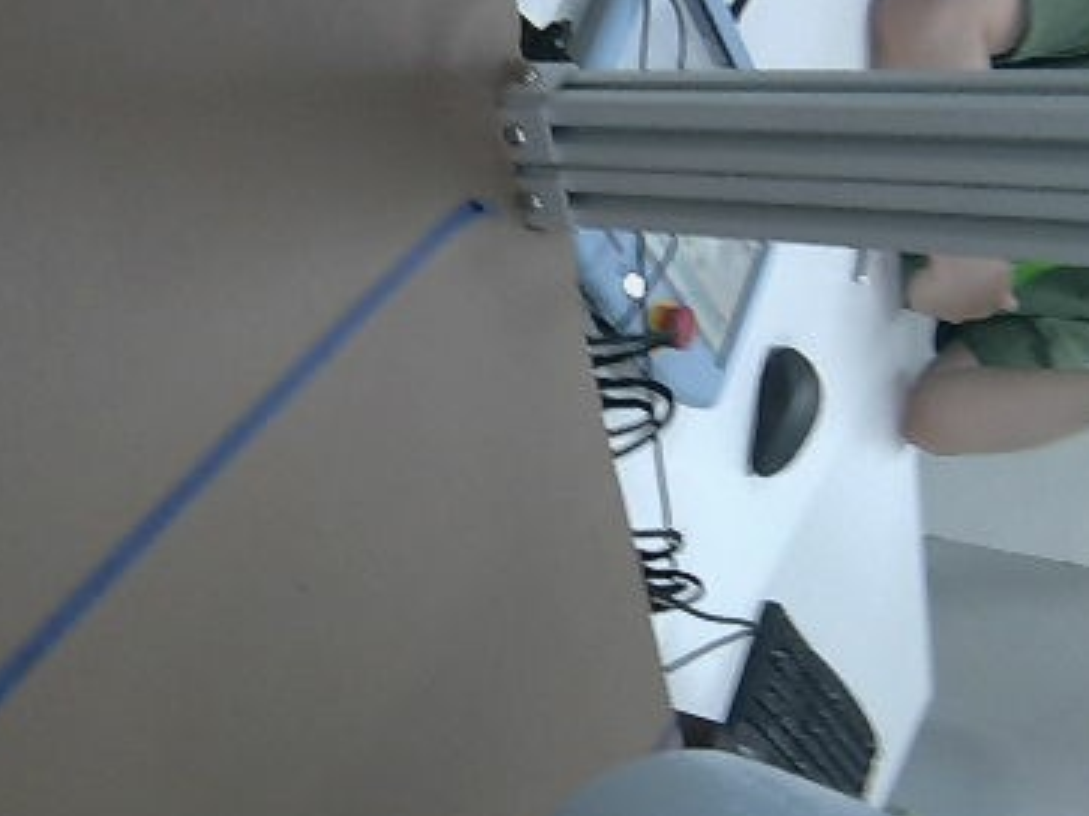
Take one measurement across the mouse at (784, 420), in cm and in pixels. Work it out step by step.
Actual size ≈ 9.8 cm
Edges: (776, 472), (796, 353)
Apparent size = √((796 − 776)² + (472 − 353)²) = 121 px
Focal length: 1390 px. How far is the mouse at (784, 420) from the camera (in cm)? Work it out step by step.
Depth = focal length × actual size / apparent size = 1390 × 9.8 / 121 = 112.6 cm
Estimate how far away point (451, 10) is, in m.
0.543
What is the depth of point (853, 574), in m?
1.407
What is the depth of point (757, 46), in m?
1.023
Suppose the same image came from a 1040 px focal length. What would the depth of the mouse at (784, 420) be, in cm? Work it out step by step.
Depth = focal length × actual size / apparent size = 1040 × 9.8 / 121 = 84.2 cm
